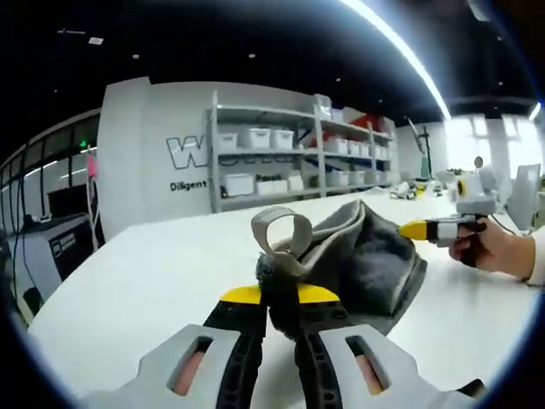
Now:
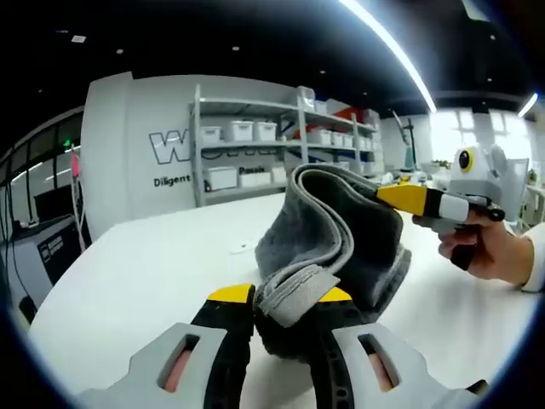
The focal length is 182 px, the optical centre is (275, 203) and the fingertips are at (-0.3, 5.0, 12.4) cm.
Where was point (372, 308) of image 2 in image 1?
[389, 315]
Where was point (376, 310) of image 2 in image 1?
[392, 317]
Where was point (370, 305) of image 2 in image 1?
[388, 312]
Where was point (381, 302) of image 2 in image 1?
[397, 310]
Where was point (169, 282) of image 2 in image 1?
[183, 284]
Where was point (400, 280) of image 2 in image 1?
[417, 288]
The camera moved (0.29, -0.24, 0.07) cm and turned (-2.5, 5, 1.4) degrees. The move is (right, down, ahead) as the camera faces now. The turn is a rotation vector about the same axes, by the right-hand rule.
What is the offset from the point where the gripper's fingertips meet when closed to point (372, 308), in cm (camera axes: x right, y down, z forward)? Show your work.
Match in image 1: (389, 315)
Lens distortion: too large to triangulate
Estimated depth ~ 14.4 cm
Right of the camera ~ 10.0 cm
Down from the camera ~ 10.7 cm
Offset = (right, down, depth) - fingertips = (10.0, 10.7, 14.4) - (-0.3, 5.0, 12.4) = (10.3, 5.7, 2.0) cm
Between the fingers? no
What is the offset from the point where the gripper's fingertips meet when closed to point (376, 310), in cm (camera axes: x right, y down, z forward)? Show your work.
Match in image 1: (392, 317)
Lens distortion: too large to triangulate
Estimated depth ~ 14.2 cm
Right of the camera ~ 10.5 cm
Down from the camera ~ 11.0 cm
Offset = (right, down, depth) - fingertips = (10.5, 11.0, 14.2) - (-0.3, 5.0, 12.4) = (10.8, 6.0, 1.8) cm
Between the fingers? no
